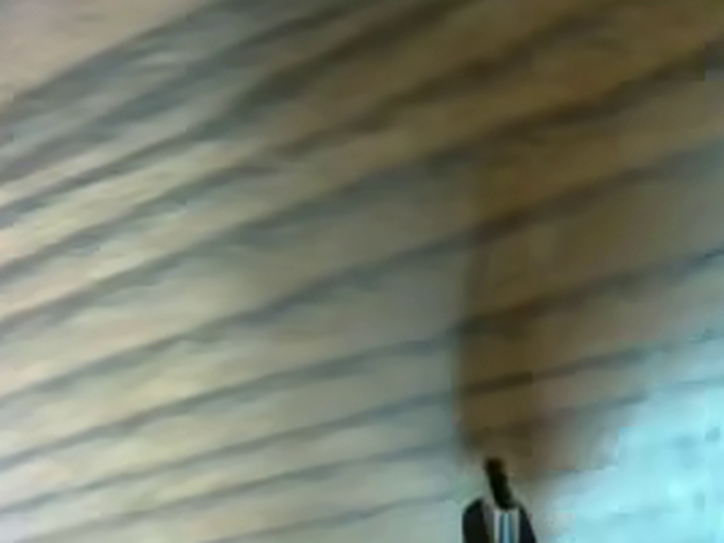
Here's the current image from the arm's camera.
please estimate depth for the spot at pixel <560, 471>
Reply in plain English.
The camera sees the spot at pixel <560, 471> at a depth of 104mm.
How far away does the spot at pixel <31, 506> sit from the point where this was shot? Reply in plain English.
The spot at pixel <31, 506> appears at a camera distance of 131mm.
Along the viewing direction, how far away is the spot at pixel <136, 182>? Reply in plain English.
The z-distance from the camera to the spot at pixel <136, 182> is 102mm.
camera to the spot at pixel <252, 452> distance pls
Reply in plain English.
Relative to the camera, the spot at pixel <252, 452> sits at a depth of 115mm.
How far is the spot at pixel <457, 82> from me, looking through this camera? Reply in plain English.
The image puts the spot at pixel <457, 82> at a depth of 87mm.
